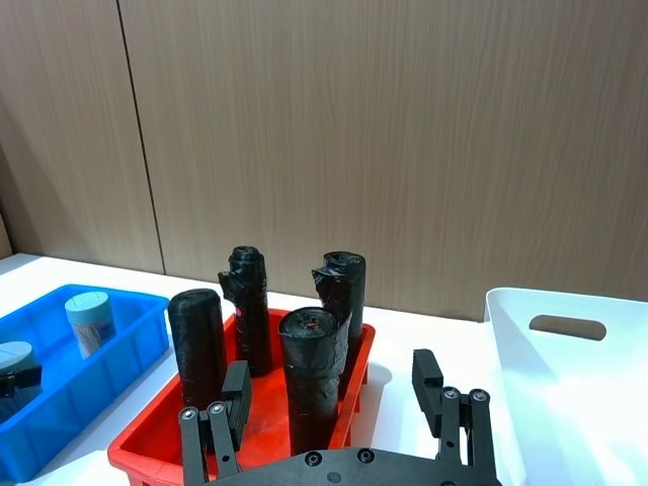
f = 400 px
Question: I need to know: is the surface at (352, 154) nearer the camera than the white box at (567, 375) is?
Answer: No

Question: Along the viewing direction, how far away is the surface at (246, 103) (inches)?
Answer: It's about 23.4 in away.

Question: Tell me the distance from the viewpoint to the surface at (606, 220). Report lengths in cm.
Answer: Roughly 50.1 cm.

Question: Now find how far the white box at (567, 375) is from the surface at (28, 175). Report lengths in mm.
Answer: Straight line: 970 mm.

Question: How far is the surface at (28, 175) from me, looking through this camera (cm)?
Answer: The surface at (28, 175) sits about 78.2 cm away.

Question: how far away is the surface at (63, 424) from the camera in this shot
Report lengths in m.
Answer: 0.389 m from the camera.

